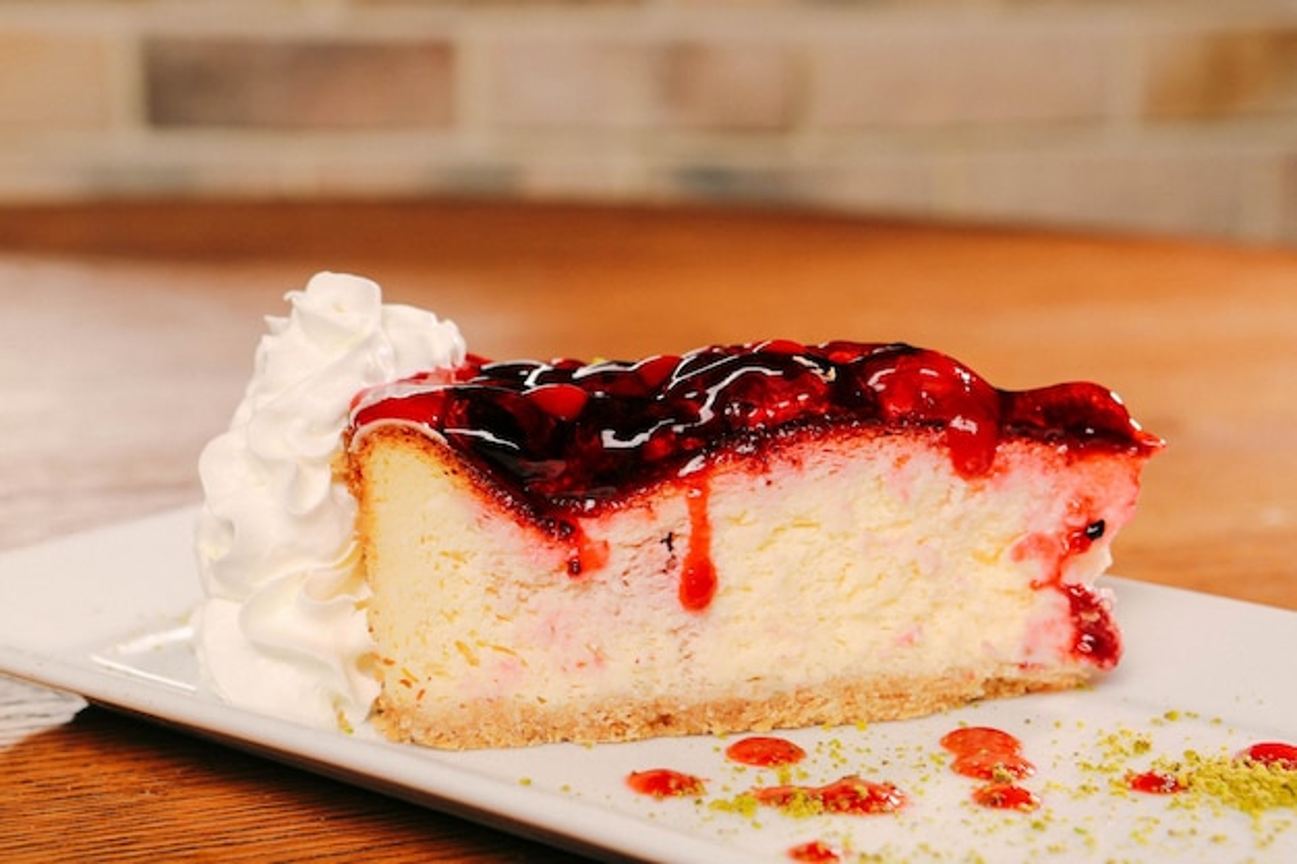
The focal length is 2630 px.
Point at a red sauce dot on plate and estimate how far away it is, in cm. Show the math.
Pixel: (836, 796)
Edge pixels: (753, 794), (904, 798)
Size in the image = √((904 − 753)² + (798 − 794)²) = 151 px
Physical size ≈ 2.1 cm
Distance = focal length × physical size ÷ size in the image = 2630 × 2.1 ÷ 151 = 36.6 cm
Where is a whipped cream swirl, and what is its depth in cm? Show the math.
Pixel: (299, 506)
Edge pixels: (262, 709), (344, 278)
Size in the image = √((344 − 262)² + (709 − 278)²) = 439 px
Physical size ≈ 6.6 cm
Distance = focal length × physical size ÷ size in the image = 2630 × 6.6 ÷ 439 = 39.5 cm
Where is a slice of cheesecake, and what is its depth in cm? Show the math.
Pixel: (730, 541)
Edge pixels: (369, 560), (1128, 516)
Size in the image = √((1128 − 369)² + (560 − 516)²) = 760 px
Physical size ≈ 11.4 cm
Distance = focal length × physical size ÷ size in the image = 2630 × 11.4 ÷ 760 = 39.5 cm
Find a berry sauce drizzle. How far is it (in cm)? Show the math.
Pixel: (719, 411)
Edge pixels: (353, 423), (1117, 398)
Size in the image = √((1117 − 353)² + (423 − 398)²) = 764 px
Physical size ≈ 11.4 cm
Distance = focal length × physical size ÷ size in the image = 2630 × 11.4 ÷ 764 = 39.2 cm
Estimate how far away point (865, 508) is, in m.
0.40
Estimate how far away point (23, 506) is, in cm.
49.2
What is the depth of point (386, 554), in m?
0.39
